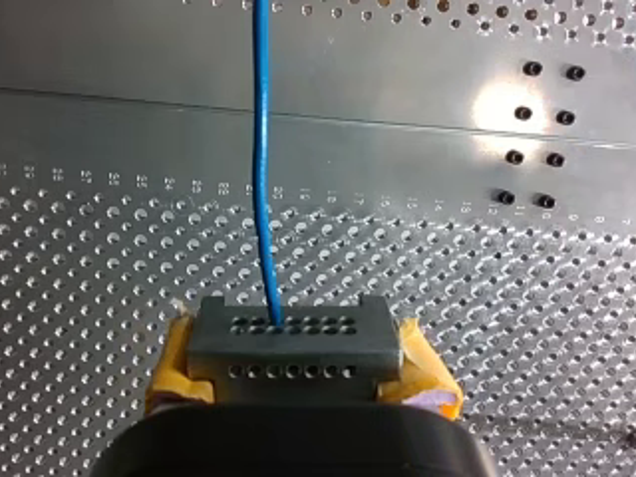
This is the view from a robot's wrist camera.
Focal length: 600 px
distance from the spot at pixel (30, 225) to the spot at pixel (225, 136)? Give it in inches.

about 6.3 in

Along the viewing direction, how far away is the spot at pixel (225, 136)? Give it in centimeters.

about 42.6 cm

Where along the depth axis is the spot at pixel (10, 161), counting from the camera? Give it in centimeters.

about 42.1 cm

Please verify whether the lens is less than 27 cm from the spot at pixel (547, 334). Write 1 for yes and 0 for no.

0

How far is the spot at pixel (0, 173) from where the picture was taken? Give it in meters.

about 0.423 m

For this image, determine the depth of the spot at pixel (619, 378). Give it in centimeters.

about 50.0 cm

